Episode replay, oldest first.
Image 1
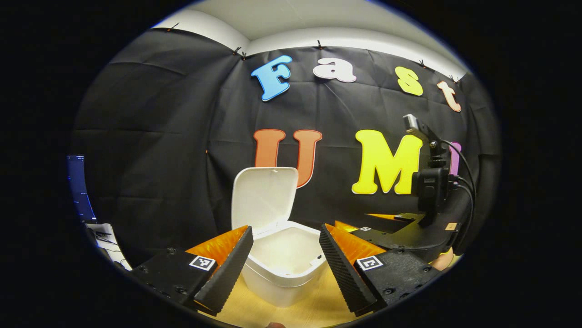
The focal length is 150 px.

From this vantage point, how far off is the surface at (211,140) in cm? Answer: 63.2
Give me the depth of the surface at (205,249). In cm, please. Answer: 7.8
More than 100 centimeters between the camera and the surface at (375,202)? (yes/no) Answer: no
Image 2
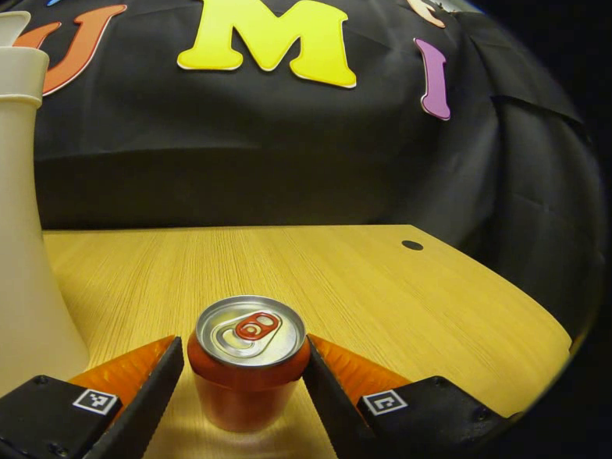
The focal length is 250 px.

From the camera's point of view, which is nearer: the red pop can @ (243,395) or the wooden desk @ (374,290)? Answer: red pop can
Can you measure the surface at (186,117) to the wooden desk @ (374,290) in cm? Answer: 41.8
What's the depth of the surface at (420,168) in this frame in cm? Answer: 57.9
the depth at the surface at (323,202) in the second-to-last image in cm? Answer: 56.4
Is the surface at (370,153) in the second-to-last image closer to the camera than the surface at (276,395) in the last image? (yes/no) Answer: no
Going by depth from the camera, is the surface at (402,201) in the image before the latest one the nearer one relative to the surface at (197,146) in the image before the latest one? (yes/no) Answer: yes
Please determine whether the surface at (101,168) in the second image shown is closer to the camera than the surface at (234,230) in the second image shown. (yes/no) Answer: yes
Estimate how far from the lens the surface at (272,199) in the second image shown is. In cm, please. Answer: 47.6
